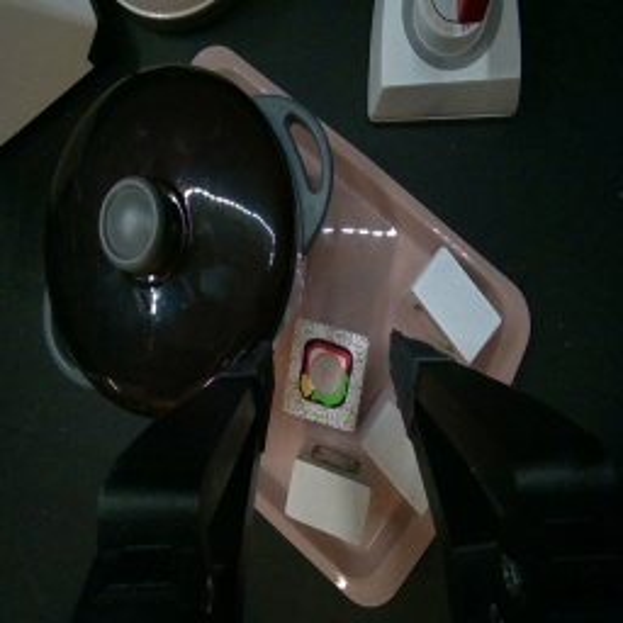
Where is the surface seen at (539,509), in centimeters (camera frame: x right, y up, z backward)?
(4.2, -2.7, -7.0)

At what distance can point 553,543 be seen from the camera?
6.8 centimetres

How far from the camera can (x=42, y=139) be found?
29.7cm

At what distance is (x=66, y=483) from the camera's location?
285 millimetres

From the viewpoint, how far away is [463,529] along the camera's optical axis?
0.102 meters

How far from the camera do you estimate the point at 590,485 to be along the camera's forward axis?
0.230ft

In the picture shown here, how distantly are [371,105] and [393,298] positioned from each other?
0.325ft

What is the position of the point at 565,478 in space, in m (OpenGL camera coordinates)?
(0.047, -0.023, -0.070)

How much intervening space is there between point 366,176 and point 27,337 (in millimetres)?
272

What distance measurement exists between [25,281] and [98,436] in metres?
0.110

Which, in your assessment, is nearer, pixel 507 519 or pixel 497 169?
pixel 507 519

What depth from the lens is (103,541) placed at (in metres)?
0.071

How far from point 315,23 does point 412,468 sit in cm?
23.4

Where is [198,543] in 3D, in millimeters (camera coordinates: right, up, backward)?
(-21, -32, -71)

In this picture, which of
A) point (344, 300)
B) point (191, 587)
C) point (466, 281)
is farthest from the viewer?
point (344, 300)

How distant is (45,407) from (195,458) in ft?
0.920

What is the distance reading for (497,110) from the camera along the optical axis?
0.247 metres

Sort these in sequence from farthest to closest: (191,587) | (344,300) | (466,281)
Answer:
1. (344,300)
2. (466,281)
3. (191,587)

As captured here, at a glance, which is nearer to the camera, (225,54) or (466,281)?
(466,281)

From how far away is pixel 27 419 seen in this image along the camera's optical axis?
29.1cm

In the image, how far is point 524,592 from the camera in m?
0.068

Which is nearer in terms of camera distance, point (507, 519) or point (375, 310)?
point (507, 519)

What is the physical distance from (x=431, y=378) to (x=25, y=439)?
1.047 ft
